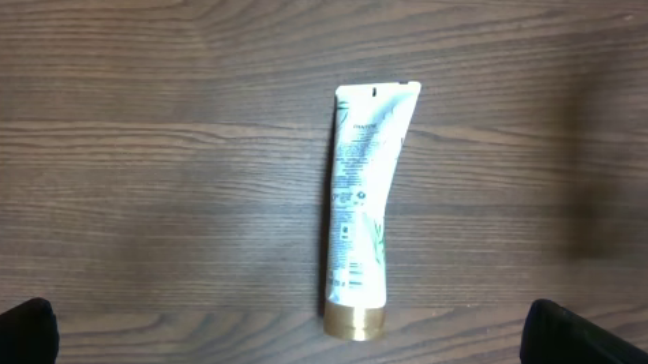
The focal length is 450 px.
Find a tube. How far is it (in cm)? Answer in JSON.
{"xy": [375, 105], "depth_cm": 37.3}
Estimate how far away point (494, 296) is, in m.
0.394
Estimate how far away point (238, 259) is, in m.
0.381
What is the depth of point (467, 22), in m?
0.427
